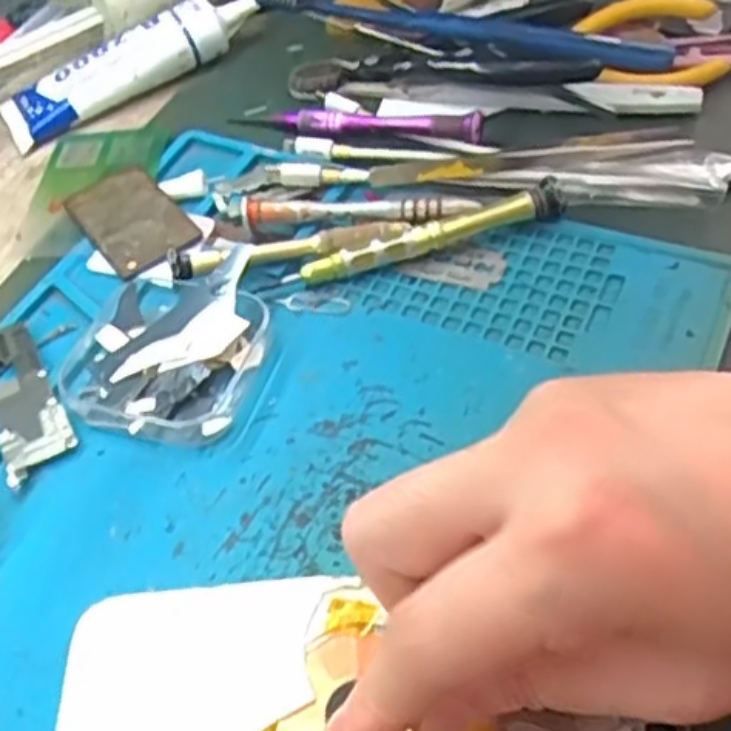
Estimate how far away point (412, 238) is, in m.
0.349
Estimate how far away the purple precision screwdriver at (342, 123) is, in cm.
41.7
